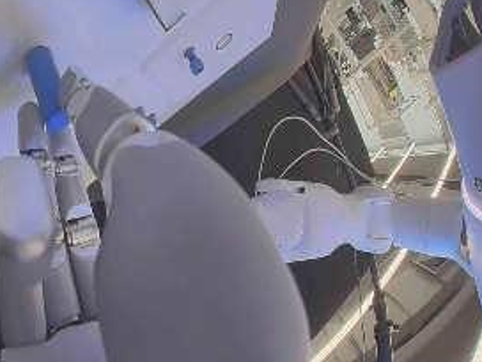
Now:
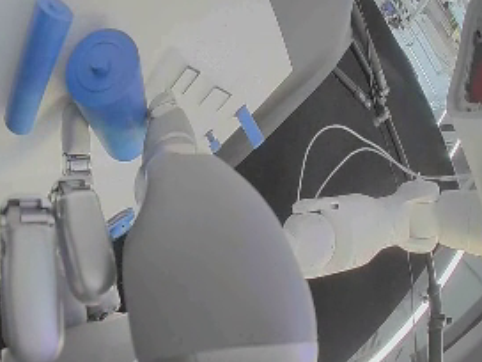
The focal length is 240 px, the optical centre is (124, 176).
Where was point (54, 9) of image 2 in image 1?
moved
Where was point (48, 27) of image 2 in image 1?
moved
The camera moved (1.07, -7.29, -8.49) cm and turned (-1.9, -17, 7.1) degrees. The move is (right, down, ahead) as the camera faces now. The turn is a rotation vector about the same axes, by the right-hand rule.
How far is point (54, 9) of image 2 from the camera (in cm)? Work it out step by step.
Same point in image 1: it moved, so can't triangulate
Estimated depth: about 7.1 cm
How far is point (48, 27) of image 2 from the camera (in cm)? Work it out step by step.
Same point in image 1: it moved, so can't triangulate
Estimated depth: about 7.1 cm
